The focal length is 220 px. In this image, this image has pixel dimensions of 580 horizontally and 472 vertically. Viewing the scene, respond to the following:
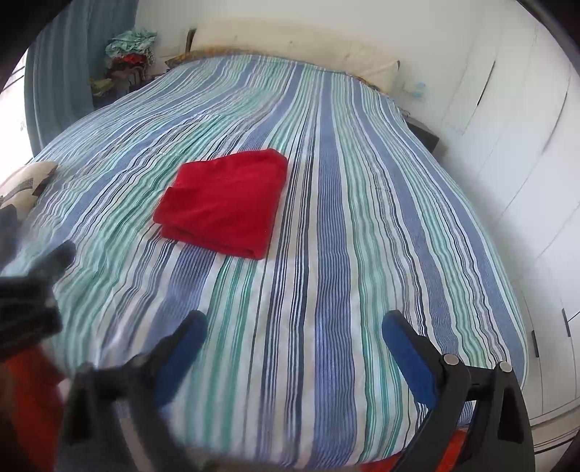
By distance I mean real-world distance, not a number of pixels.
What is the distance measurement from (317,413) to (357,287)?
0.185 metres

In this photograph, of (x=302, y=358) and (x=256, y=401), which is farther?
(x=302, y=358)

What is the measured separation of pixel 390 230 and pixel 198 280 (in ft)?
1.175

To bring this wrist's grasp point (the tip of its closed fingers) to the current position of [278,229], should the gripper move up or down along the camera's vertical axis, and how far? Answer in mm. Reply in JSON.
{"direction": "up", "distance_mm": 70}

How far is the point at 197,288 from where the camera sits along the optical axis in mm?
268

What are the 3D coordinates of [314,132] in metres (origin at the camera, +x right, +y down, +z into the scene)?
(0.069, -0.377, 0.647)

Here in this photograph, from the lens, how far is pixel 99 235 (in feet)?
0.914

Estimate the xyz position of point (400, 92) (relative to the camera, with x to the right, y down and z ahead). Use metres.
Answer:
(0.926, -1.354, 1.408)

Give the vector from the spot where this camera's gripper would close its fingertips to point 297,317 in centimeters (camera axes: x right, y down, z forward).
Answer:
(0.5, 4.6, 13.8)

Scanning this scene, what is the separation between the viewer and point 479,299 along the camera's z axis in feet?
1.096

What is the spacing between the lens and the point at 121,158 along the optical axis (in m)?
0.422

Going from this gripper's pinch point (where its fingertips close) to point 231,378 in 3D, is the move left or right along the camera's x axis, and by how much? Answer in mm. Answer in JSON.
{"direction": "left", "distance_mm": 66}

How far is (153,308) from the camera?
23.5 centimetres

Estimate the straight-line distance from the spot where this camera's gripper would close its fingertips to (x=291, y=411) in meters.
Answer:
0.151

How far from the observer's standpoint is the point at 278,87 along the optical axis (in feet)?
3.453

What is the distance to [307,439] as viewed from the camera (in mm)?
177

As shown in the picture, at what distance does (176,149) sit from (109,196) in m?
0.215

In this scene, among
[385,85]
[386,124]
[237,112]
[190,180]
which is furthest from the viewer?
[385,85]

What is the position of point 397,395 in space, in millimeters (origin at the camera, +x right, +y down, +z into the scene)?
(134, 185, 218)

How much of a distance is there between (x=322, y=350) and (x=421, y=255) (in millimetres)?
282

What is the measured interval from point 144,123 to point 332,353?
0.866 meters

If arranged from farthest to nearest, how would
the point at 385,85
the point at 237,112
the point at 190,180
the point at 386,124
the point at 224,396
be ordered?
the point at 385,85 → the point at 386,124 → the point at 237,112 → the point at 190,180 → the point at 224,396

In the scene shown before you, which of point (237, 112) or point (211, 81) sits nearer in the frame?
point (237, 112)

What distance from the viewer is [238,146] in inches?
20.25

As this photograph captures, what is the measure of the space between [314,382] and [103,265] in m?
0.339

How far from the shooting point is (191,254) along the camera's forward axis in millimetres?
298
